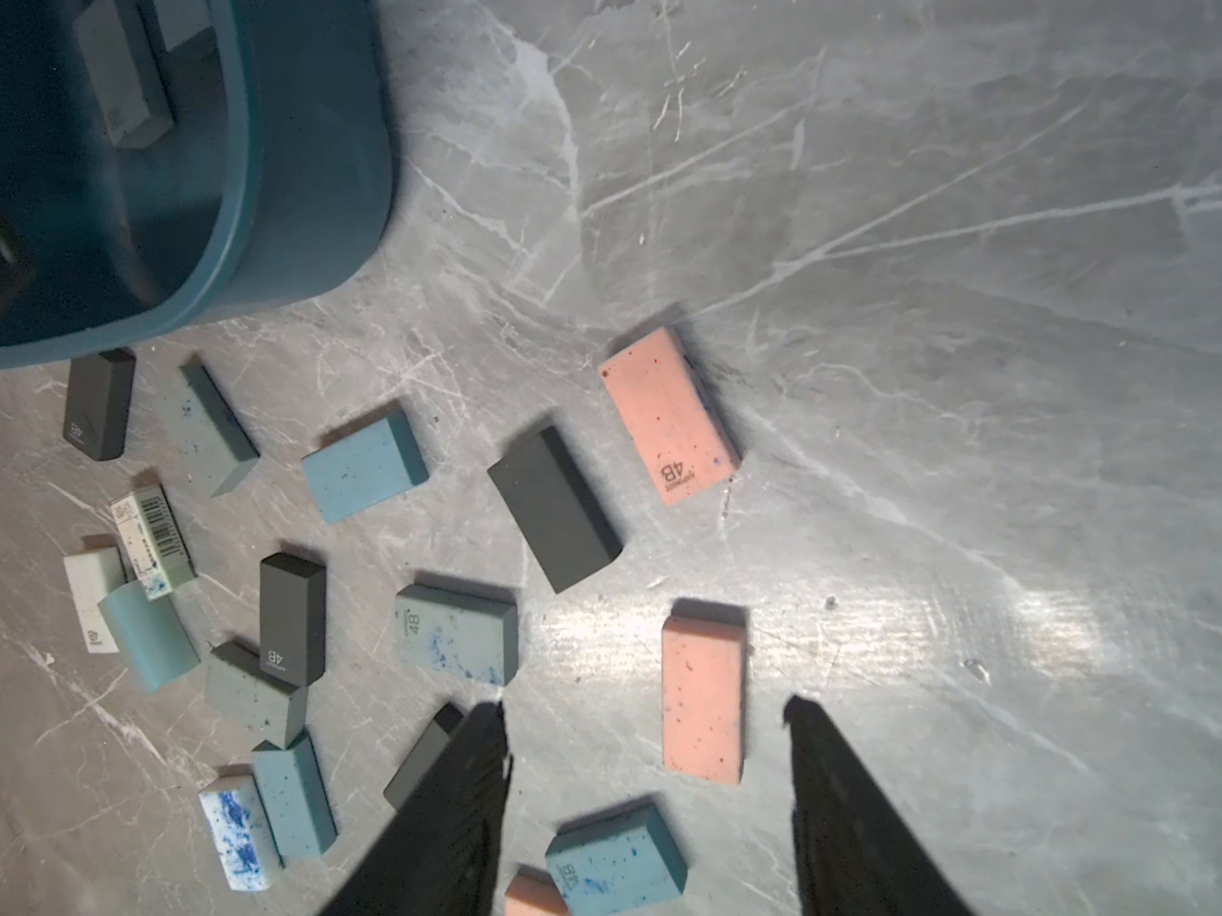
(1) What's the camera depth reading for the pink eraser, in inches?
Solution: 7.1
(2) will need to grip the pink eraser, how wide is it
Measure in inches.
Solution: 1.0
